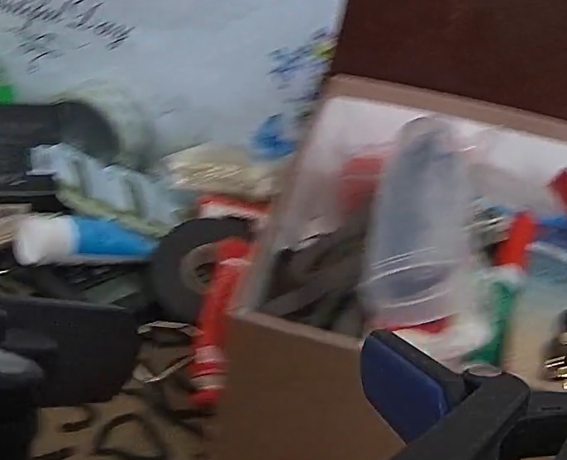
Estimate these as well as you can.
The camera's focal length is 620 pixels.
The distance between the lens and pixel column 545, row 259 is 305 mm.
The camera's distance to pixel column 287, row 95 is greater than its distance to pixel column 317, row 140 by 82 mm.
The camera's distance to pixel column 489, row 50 comes out to 404 mm.
Taking depth into account, pixel column 545, row 259 and pixel column 317, row 140 are 150 mm apart.
The camera depth at pixel column 463, row 307 is 232 mm.
Going straight from pixel column 463, row 307 to pixel column 287, row 95 covers 259 mm.
In camera coordinates, pixel column 544, row 378 has a depth of 240 mm.
